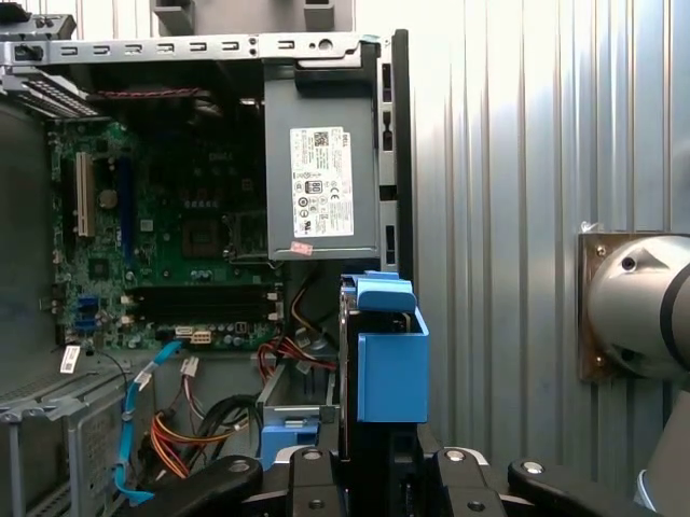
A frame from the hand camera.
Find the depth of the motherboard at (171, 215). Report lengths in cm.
44.0 centimetres.

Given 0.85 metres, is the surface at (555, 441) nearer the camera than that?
Yes.

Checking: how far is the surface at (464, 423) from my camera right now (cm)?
46.7 centimetres.

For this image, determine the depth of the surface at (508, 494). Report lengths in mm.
102 millimetres.

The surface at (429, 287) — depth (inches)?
18.2 inches.

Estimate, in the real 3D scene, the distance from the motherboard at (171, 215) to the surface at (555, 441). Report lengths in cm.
48.1 centimetres.

